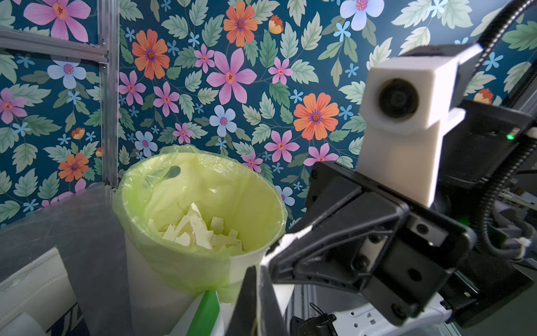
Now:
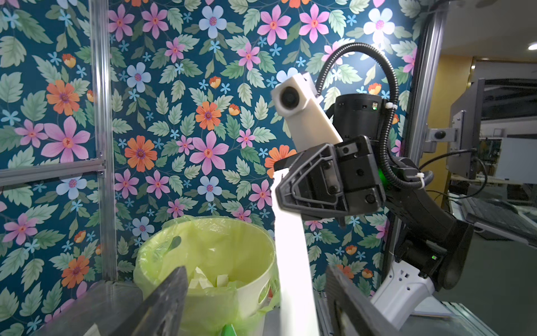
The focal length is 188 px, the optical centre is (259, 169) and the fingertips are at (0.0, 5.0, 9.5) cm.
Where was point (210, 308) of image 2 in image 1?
[195, 268]
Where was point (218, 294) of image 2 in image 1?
[207, 257]
